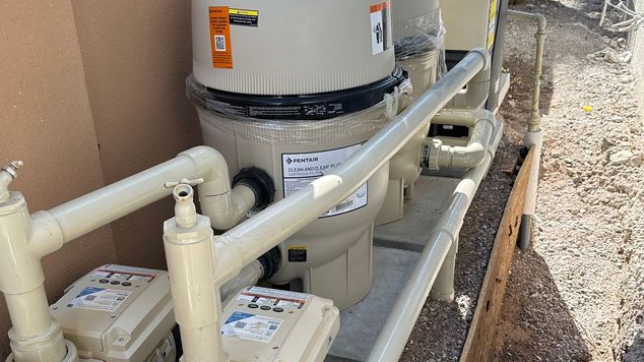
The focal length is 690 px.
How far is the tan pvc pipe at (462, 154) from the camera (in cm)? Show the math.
Opposite edges: (425, 141), (490, 141)
Real size ~ 31.3 cm
Size in pixels = 490 - 425 = 65 px
Distance = focal length * real size / size in pixels = 690 * 31.3 / 65 = 332.3 cm
